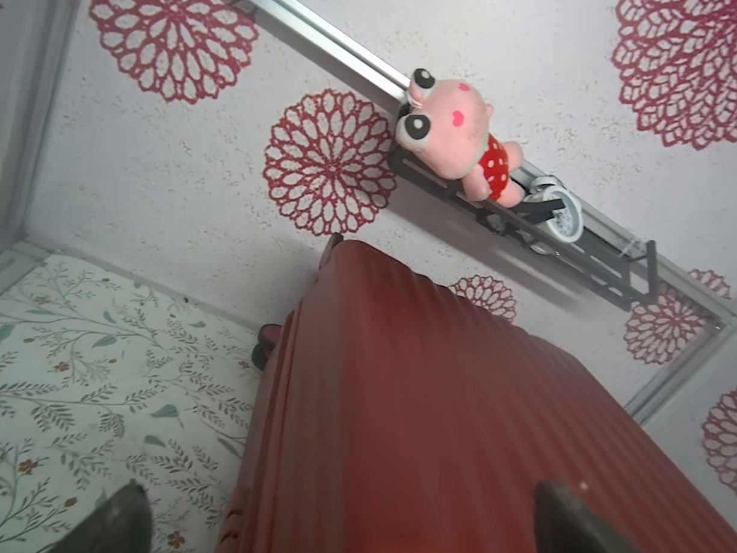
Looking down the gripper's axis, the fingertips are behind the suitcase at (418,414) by 4.7 inches.
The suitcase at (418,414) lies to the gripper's right.
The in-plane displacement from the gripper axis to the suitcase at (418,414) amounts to 1.6 inches to the right and 3.6 inches down.
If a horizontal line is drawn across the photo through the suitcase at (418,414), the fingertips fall below it.
